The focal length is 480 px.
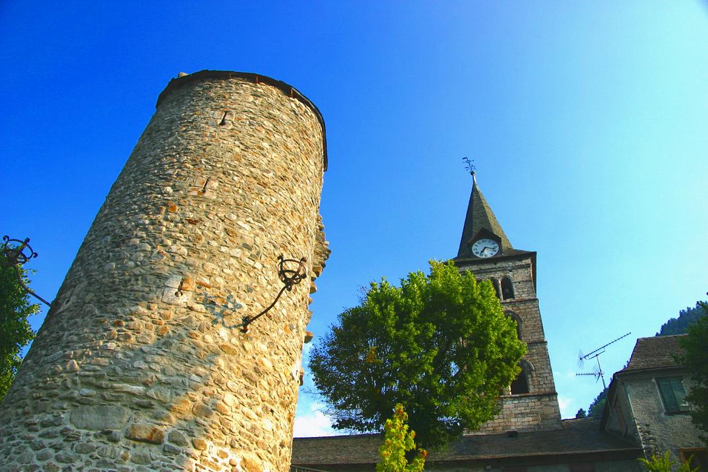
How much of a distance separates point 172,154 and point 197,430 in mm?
4396

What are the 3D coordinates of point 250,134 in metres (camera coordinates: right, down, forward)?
(-1.76, -1.72, 8.18)

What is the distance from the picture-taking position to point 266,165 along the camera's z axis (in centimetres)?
798

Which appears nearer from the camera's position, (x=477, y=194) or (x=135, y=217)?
(x=135, y=217)

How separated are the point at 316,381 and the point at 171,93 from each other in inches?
425

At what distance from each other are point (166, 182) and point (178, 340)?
270 cm

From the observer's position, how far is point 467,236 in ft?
113

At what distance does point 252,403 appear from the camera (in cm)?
584

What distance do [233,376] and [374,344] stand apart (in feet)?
34.8

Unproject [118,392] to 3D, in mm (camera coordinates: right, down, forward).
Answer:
(-2500, 1664, 5129)

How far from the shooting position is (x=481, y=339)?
52.2 feet

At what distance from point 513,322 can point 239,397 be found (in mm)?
15266

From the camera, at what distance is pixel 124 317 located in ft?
18.7

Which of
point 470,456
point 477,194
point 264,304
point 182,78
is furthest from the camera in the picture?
point 477,194

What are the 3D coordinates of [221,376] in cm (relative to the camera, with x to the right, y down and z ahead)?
(-156, 165, 566)

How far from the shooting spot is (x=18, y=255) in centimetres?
612

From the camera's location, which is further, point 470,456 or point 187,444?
point 470,456

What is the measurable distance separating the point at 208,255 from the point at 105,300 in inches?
52.6

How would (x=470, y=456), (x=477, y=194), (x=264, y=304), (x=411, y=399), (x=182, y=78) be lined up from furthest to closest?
(x=477, y=194), (x=470, y=456), (x=411, y=399), (x=182, y=78), (x=264, y=304)

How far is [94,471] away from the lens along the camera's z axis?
4652 mm

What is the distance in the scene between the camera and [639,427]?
55.4ft

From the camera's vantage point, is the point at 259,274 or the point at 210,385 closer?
the point at 210,385

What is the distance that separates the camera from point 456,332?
16000mm
